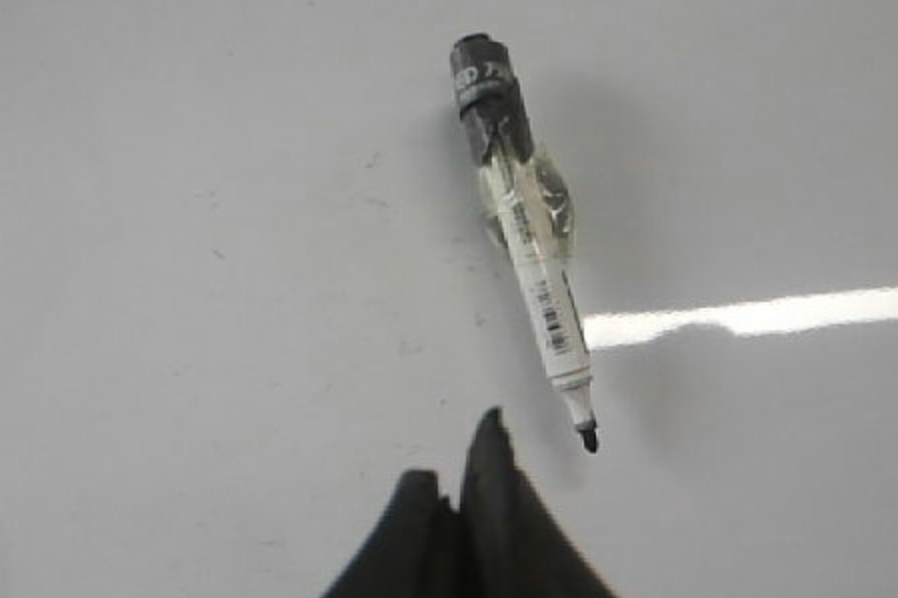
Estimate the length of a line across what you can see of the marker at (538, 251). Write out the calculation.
True span: about 13.6 cm
Opposite edges: (483, 35), (590, 450)
Apparent span = sqrt((590 - 483)^2 + (450 - 35)^2) = 429 px
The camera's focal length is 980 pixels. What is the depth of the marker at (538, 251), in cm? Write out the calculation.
Distance from the camera = focal length * true span / apparent span = 980 * 13.6 / 429 = 31.1 cm
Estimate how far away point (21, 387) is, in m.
0.339
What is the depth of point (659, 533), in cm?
32.4
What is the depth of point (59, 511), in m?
0.336
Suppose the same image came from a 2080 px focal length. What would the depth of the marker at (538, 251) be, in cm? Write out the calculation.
Distance from the camera = focal length * true span / apparent span = 2080 * 13.6 / 429 = 65.9 cm
